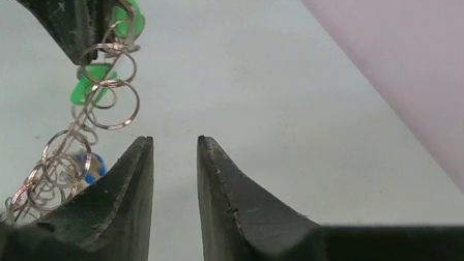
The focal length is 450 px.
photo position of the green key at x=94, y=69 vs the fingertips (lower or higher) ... higher
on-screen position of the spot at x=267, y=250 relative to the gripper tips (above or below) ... below
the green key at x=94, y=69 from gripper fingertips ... 5.6 centimeters
